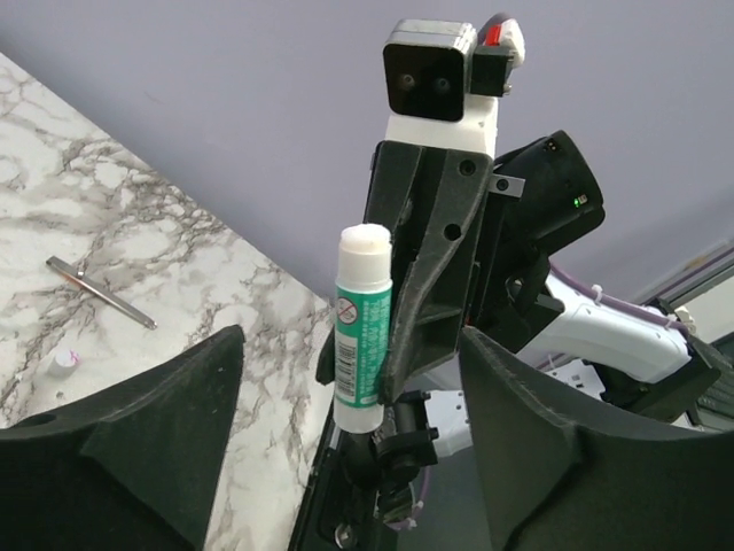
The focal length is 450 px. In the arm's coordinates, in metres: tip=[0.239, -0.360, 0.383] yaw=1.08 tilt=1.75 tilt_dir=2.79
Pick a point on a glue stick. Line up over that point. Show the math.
Glue stick: at (361, 327)
Spot straight below the gripper: below the picture
Offset right in the picture ≈ 0.003 m
Offset up in the picture ≈ 0.005 m
Picture right, in the arm's axes = (cos(yaw), sin(yaw)) = (cos(1.08), sin(1.08)) = (0.471, 0.882)
Picture up, in the arm's axes = (-sin(yaw), cos(yaw)) = (-0.882, 0.471)
Move = offset right × picture right + offset up × picture up = 0.003 × (0.471, 0.882) + 0.005 × (-0.882, 0.471) = (-0.003, 0.005) m
Goal = tip + move = (0.239, -0.360) + (-0.003, 0.005) = (0.236, -0.355) m
Length of the move = √((-0.003)² + 0.005²) = 0.006 m
Lined up already (within 0.02 m)? 0.006 < 0.02, so yes
